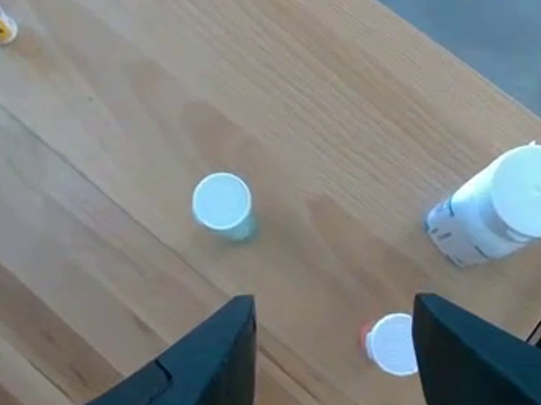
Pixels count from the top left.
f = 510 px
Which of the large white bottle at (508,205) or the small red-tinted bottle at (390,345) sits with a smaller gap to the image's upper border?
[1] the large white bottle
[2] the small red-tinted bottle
[1] the large white bottle
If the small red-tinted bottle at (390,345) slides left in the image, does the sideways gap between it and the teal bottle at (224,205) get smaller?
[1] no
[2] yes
[2] yes
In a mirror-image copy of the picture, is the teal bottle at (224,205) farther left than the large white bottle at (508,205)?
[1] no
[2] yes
[1] no
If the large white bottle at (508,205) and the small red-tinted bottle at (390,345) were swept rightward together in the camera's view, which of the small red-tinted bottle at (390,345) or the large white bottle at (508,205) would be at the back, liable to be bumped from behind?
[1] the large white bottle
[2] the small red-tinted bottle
[2] the small red-tinted bottle
